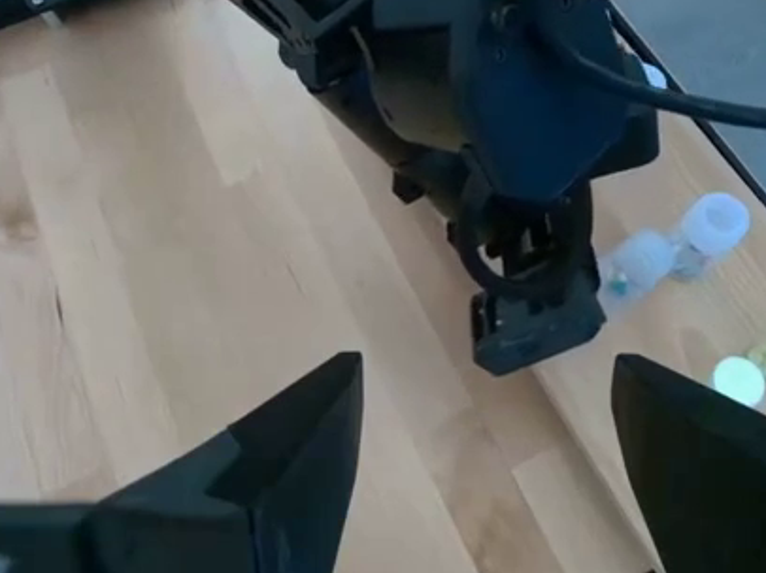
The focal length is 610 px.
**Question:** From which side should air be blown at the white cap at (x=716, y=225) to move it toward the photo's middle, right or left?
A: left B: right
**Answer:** B

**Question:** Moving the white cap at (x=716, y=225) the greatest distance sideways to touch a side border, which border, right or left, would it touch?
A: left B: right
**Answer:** A

